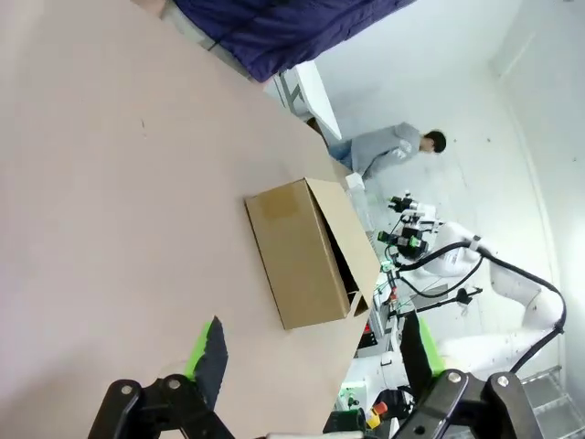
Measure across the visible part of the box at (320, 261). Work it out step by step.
Actual span: about 17.6 cm
Edges: (295, 181), (338, 318)
Span in pixels = sqrt((338 - 295)^2 + (318 - 181)^2) = 144 px
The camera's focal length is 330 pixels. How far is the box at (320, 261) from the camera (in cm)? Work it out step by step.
Depth = focal length * actual span / span in pixels = 330 * 17.6 / 144 = 40.3 cm
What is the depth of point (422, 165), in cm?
320.5
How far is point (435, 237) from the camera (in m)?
1.01
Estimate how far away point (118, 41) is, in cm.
26.1
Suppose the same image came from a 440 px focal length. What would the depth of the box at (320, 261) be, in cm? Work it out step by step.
Depth = focal length * actual span / span in pixels = 440 * 17.6 / 144 = 53.8 cm
